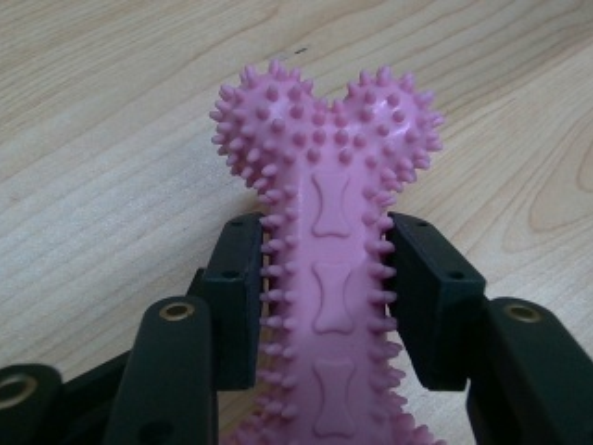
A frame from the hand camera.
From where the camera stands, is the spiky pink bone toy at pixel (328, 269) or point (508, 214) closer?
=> the spiky pink bone toy at pixel (328, 269)
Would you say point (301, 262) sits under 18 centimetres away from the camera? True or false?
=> true
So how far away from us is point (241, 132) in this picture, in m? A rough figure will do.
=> 0.09 metres
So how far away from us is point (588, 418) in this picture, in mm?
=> 49 millimetres
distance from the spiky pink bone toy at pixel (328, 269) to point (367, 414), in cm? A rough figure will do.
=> 3 centimetres
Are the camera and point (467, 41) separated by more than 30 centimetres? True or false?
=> false
